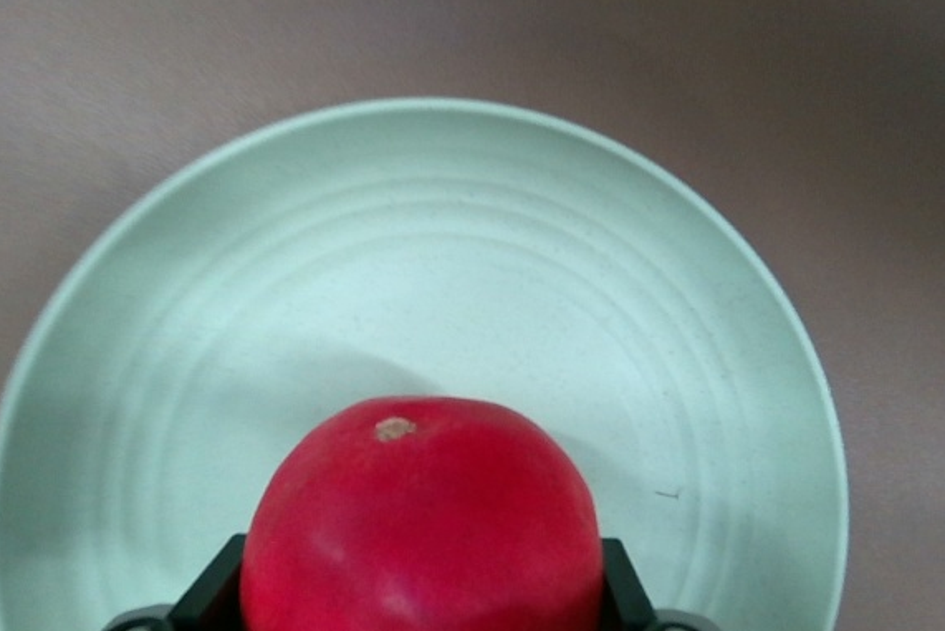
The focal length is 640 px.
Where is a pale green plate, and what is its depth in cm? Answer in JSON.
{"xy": [421, 245], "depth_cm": 18.8}
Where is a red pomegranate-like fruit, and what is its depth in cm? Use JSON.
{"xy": [424, 557], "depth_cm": 11.2}
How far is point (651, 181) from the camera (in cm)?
17.1
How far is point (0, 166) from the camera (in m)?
0.18
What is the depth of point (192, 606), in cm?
12.0
